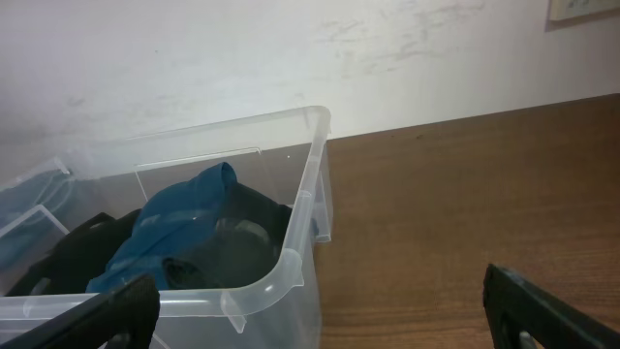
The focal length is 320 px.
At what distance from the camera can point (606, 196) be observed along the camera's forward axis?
34.6cm

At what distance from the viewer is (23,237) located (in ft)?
1.218

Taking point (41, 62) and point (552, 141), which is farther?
point (41, 62)

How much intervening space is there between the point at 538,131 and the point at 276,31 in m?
0.463

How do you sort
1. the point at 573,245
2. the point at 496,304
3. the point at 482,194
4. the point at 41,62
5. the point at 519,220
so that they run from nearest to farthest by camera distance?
the point at 496,304, the point at 573,245, the point at 519,220, the point at 482,194, the point at 41,62

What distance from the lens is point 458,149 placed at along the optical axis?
19.58 inches

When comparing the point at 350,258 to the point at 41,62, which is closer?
the point at 350,258

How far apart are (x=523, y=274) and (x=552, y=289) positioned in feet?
0.074

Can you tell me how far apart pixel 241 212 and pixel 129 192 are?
0.251 meters

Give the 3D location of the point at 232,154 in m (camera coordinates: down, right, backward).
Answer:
(-0.025, -0.099, -0.419)

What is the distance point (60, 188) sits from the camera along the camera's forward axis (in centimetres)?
42.8

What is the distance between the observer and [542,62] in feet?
1.757

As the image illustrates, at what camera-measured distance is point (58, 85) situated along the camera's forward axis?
62.4 centimetres

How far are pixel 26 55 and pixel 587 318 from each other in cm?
84.2

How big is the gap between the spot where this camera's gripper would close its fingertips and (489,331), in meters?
0.051

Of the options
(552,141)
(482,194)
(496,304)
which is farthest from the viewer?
(552,141)

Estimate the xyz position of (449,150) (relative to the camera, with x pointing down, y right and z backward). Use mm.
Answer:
(-36, 228, -504)

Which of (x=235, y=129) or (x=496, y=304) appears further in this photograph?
(x=235, y=129)

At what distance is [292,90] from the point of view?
0.600m

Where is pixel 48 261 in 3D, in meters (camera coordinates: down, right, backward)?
(0.097, -0.285, -0.343)

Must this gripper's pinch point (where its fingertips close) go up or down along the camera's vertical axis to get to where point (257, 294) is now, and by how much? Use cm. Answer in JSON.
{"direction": "down", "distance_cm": 2.3}

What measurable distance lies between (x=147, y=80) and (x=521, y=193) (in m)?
0.648

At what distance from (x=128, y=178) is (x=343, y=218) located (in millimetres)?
317

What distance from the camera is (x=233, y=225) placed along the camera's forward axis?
11.70 inches

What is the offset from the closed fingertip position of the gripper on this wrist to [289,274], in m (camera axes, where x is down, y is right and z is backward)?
(0.017, -0.009, -0.066)

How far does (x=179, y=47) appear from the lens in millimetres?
574

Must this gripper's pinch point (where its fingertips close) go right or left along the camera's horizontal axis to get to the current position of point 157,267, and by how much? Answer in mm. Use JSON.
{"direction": "left", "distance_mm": 133}
